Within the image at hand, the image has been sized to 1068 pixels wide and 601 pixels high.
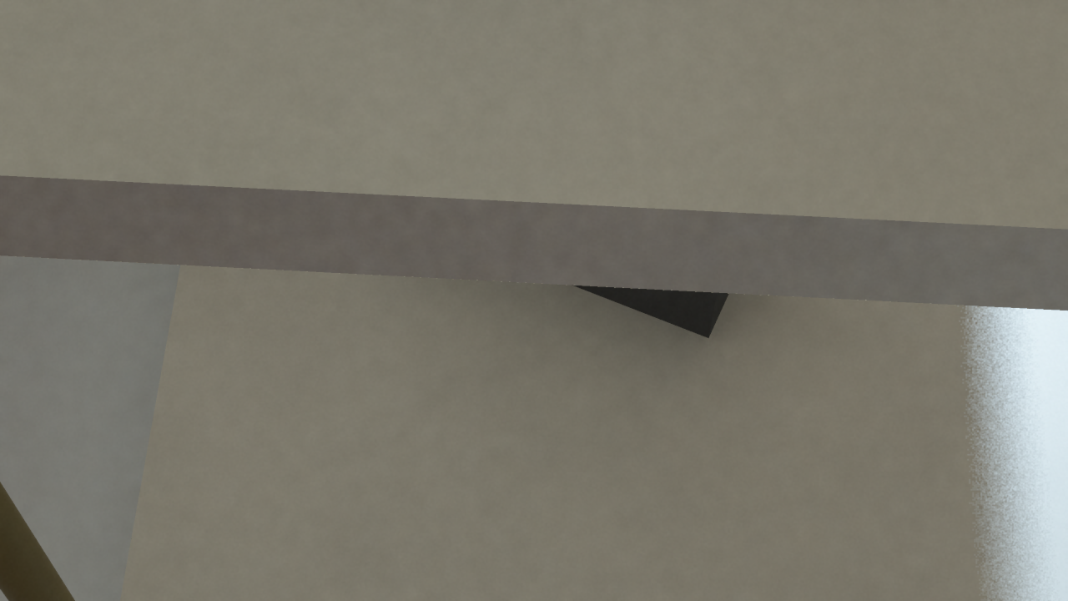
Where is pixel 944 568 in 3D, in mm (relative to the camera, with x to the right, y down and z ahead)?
(85, 55, 371)

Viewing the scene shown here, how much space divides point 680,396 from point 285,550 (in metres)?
0.09

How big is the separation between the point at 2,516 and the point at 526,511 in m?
0.13

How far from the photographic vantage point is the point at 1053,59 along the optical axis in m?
0.20

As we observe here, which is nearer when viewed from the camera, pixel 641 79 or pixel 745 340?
pixel 641 79

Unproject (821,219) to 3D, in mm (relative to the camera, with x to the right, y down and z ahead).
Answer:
(31, -9, 192)

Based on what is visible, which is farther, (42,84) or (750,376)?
(750,376)

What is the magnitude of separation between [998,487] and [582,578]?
0.297 ft

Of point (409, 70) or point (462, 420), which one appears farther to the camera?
point (462, 420)

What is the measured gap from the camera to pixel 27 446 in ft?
1.32

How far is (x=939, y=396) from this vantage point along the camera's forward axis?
39.1cm

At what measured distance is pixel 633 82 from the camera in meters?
0.20

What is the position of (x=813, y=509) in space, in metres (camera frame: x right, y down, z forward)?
(0.059, 0.044, 0.377)

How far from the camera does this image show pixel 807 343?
39.7 centimetres

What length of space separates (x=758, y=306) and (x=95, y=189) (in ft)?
0.75

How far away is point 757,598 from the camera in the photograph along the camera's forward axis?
1.206 feet

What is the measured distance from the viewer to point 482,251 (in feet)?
0.66

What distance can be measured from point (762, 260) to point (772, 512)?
0.19 m

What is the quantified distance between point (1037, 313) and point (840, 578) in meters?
0.08

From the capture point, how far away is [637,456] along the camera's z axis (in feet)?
1.26

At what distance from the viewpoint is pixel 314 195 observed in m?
0.19
